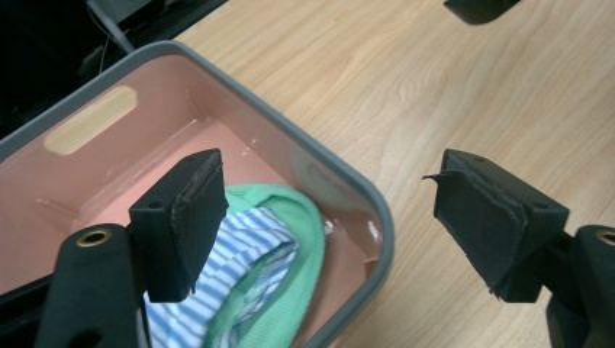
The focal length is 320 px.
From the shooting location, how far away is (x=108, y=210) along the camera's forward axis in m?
0.29

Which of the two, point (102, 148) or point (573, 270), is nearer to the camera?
point (573, 270)

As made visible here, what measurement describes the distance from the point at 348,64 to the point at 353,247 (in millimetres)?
199

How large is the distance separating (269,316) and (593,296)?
0.595ft

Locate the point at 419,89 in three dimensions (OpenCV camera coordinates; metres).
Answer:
(0.104, -0.079, 0.292)

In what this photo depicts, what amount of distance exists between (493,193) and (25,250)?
29.9 centimetres

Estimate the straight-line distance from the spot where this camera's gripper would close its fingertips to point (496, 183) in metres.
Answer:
0.05

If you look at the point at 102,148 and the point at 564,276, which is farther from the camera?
the point at 102,148

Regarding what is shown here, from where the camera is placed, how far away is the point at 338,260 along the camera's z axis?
8.85 inches

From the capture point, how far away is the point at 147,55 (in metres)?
0.27

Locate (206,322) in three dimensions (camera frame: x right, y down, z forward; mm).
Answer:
(-58, 86, 181)

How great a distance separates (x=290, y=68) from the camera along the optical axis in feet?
1.15

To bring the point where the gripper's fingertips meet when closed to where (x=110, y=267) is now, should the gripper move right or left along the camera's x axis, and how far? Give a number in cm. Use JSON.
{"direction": "left", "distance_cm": 4.7}

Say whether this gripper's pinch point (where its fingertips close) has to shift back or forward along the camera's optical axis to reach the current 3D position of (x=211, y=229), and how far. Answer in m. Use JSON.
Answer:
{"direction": "back", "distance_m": 0.019}

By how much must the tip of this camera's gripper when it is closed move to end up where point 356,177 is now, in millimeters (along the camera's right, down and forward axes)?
(14, 0, 42)

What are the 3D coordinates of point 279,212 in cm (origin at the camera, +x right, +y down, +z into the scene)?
(-2.2, 3.0, 24.4)

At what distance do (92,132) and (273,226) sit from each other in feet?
0.61

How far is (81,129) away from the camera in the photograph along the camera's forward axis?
26.8cm

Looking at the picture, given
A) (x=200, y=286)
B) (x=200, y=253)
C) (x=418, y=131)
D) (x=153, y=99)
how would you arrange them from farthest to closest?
1. (x=153, y=99)
2. (x=418, y=131)
3. (x=200, y=286)
4. (x=200, y=253)

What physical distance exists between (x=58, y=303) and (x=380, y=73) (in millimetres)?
312

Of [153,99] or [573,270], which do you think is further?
[153,99]

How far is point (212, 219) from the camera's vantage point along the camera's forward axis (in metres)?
0.09

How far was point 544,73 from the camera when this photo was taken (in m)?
0.27

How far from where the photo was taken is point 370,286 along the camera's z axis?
0.13 m

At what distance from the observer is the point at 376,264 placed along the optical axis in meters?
0.13

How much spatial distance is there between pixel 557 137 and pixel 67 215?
41.9 centimetres

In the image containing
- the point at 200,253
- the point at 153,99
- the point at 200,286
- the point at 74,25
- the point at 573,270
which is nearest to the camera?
the point at 573,270
